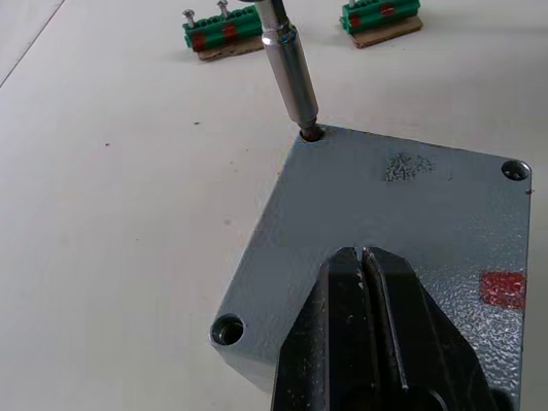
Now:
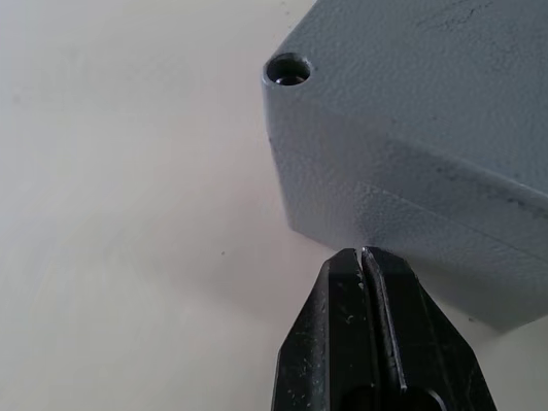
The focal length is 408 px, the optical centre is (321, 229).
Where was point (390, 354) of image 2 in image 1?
on the gripper
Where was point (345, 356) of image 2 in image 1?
on the gripper
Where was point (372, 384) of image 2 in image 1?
on the gripper
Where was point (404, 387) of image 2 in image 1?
on the gripper
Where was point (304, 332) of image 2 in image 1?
on the gripper
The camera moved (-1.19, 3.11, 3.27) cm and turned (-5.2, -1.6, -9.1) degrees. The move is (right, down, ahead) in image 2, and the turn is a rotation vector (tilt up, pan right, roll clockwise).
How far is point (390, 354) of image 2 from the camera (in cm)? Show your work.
Match in image 1: it moves with the camera, so can't triangulate
Estimated depth ≈ 6.1 cm
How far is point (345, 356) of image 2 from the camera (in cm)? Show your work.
Match in image 1: it moves with the camera, so can't triangulate
Estimated depth ≈ 6.0 cm
